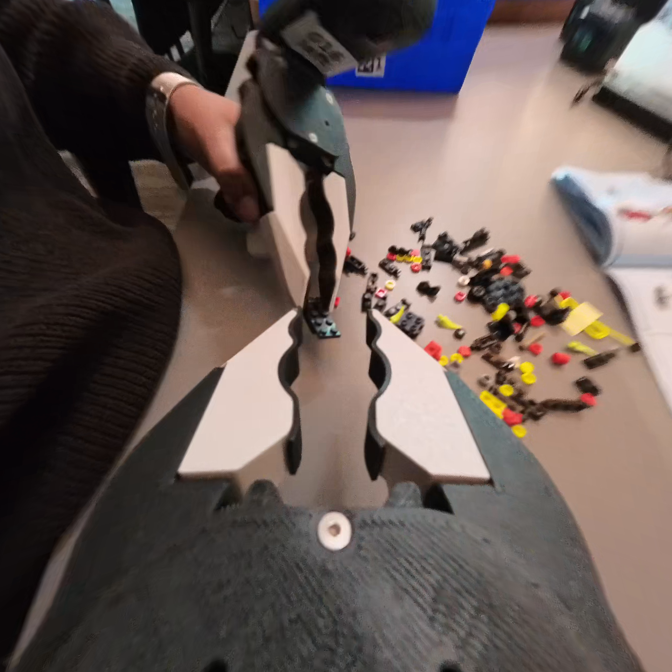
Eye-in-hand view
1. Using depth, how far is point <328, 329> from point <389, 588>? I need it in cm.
14.9 centimeters
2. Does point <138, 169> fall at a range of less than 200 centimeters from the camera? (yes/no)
yes
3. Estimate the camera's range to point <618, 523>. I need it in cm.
16.3 centimeters
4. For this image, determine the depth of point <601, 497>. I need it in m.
0.169 meters
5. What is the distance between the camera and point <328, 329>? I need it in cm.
18.5 centimeters
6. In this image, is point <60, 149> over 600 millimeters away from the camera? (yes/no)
no
